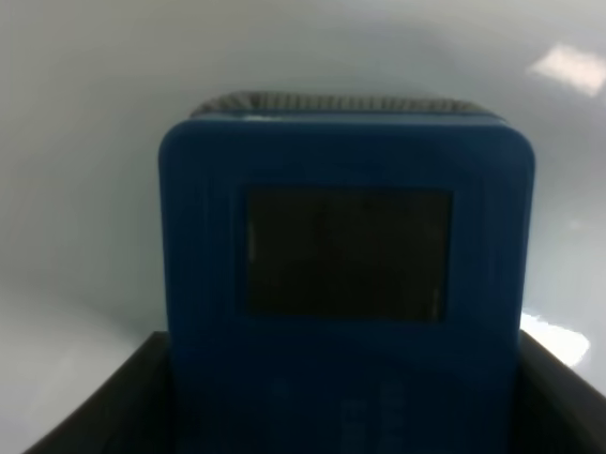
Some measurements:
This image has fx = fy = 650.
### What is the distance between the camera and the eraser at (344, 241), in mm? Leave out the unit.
95

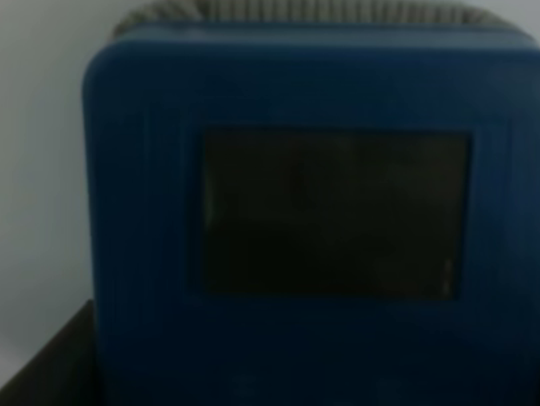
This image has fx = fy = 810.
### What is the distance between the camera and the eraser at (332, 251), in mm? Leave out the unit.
97

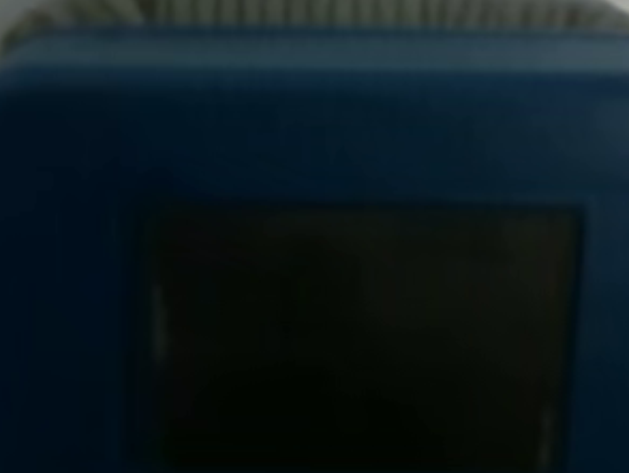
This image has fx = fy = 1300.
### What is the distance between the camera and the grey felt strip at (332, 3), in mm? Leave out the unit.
111

